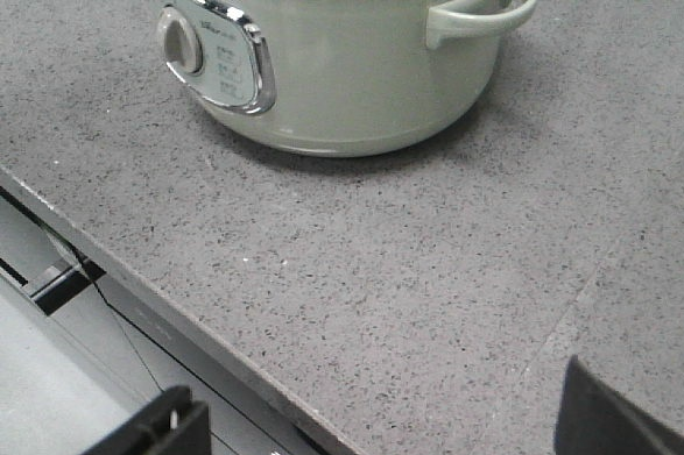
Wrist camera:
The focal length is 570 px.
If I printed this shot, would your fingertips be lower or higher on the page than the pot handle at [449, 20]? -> Lower
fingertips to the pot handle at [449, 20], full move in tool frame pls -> 3.8 cm to the right, 8.6 cm up, 24.2 cm forward
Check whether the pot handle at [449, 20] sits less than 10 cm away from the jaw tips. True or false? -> False
